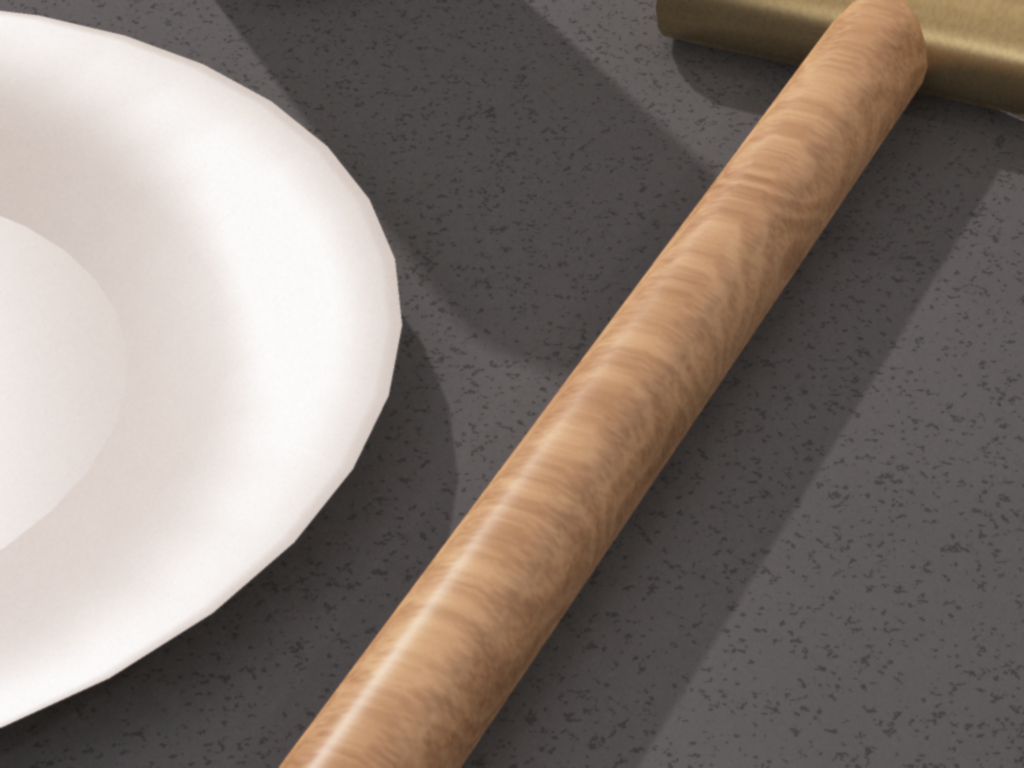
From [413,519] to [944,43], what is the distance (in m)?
0.19

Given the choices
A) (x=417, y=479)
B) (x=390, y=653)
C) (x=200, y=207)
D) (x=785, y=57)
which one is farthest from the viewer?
(x=785, y=57)

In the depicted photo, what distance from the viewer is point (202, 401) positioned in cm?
58.3

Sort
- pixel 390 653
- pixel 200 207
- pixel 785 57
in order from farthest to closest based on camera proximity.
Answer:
pixel 785 57
pixel 200 207
pixel 390 653

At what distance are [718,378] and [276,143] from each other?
12.2 centimetres

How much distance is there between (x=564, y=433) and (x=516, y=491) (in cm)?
1.9

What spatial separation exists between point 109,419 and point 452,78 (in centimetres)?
15.2

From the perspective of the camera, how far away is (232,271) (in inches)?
24.26

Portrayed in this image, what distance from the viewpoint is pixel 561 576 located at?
52.6 cm

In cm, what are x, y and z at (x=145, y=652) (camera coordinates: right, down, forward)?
(-6.4, 4.7, 51.0)

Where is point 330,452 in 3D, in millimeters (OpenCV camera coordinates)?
(-34, 13, 556)

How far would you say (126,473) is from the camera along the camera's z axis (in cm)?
57.0

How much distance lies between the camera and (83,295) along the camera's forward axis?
2.042 feet

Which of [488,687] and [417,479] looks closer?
[488,687]

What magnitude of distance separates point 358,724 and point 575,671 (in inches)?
2.37

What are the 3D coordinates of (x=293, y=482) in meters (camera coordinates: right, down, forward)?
(-0.041, 0.018, 0.550)

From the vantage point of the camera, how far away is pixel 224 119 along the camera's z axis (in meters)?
0.65

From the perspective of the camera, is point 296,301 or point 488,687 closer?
point 488,687

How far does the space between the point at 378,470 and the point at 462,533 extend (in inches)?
2.22

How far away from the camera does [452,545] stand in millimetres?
525

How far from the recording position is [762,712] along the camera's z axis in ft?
1.72

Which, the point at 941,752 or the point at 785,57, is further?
the point at 785,57

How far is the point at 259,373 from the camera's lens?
586 mm
